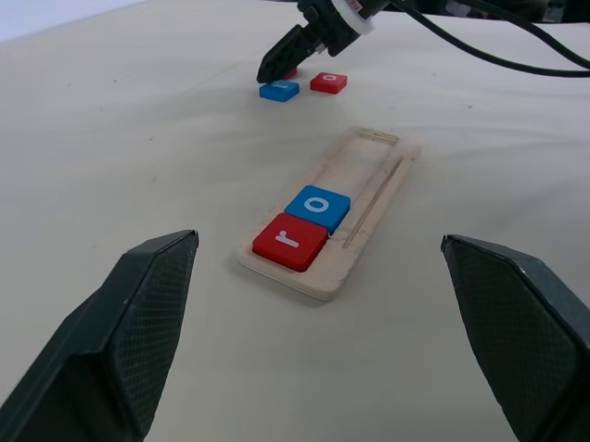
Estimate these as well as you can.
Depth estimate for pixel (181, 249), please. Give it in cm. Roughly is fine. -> 9 centimeters
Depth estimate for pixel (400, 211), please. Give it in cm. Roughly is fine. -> 22 centimeters
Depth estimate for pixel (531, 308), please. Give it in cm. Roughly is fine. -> 7 centimeters
